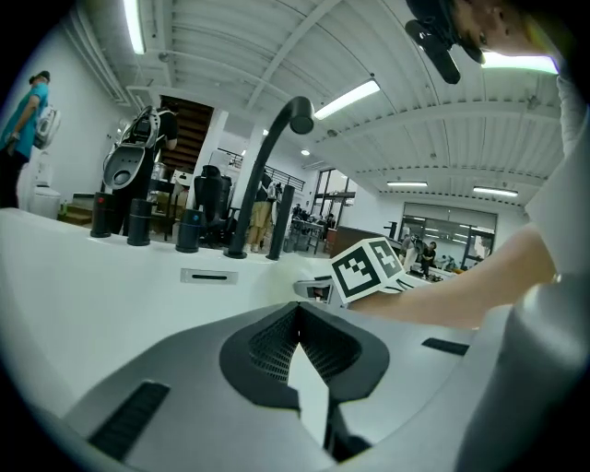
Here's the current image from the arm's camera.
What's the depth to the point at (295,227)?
3.328 m.

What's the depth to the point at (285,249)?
2.998 m.

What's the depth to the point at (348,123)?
2.217 m.

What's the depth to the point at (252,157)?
2.459 m.

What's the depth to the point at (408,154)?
2.399 m.

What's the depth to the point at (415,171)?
2.895 m.

